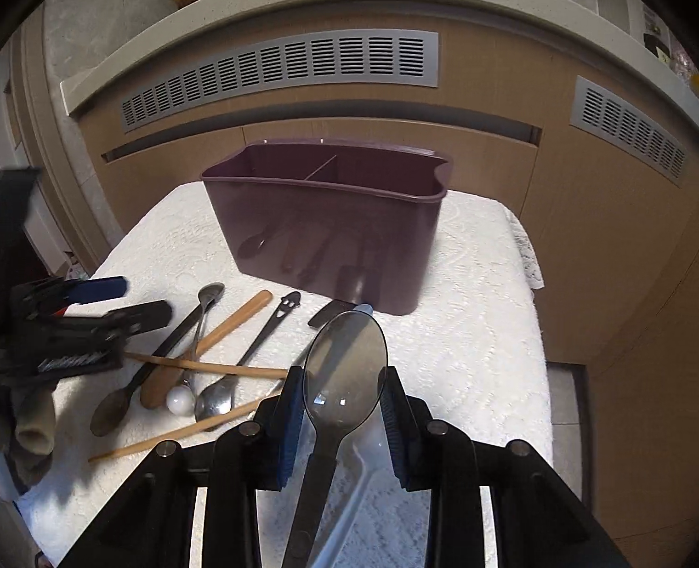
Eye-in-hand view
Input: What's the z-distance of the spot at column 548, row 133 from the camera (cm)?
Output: 27.5 cm
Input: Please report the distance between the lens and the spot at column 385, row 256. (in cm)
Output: 18.4 cm
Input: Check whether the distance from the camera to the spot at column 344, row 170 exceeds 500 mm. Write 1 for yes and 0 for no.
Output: 0
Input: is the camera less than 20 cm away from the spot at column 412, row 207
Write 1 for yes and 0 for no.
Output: 1
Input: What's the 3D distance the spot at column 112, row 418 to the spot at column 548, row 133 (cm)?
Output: 57.8 cm
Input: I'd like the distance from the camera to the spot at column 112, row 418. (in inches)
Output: 5.9 in
